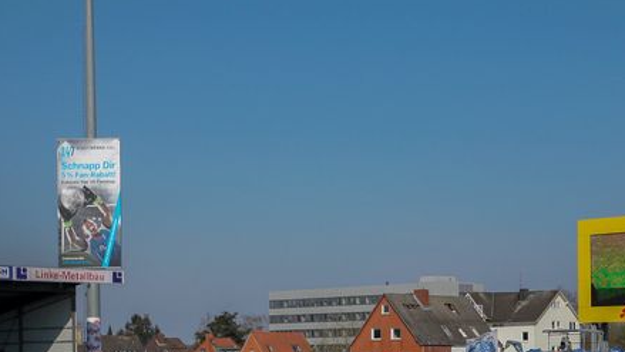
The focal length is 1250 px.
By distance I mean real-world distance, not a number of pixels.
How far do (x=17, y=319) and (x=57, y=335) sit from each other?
3528 millimetres

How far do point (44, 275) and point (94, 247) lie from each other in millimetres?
8834

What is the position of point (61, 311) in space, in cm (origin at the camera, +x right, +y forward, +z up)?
(-1509, 7458, -815)

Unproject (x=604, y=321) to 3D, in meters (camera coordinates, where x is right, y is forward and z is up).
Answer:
(12.20, 52.56, -6.08)

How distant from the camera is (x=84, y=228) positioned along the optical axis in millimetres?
61995

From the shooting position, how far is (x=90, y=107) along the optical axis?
65.3 m

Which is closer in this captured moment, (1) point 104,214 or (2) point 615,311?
(2) point 615,311

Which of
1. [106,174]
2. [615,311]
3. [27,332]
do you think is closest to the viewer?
[615,311]

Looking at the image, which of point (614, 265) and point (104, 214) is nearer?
point (614, 265)

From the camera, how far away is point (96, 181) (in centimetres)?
6176

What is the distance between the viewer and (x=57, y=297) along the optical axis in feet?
244

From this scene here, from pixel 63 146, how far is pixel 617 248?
27388 mm

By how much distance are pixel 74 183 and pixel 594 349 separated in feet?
86.1

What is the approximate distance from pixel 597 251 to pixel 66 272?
31261mm

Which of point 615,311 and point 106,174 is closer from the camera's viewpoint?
point 615,311

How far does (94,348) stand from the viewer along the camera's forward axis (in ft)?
223

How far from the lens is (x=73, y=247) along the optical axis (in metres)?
61.9

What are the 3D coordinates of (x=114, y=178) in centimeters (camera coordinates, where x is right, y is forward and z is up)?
(-987, 6191, -14)

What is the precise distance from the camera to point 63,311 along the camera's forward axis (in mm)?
74518

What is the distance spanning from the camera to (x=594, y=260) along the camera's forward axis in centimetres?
5295

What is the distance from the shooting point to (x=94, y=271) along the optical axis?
6672 cm

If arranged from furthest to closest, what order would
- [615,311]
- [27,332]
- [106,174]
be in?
[27,332], [106,174], [615,311]

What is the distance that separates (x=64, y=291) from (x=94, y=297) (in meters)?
6.18
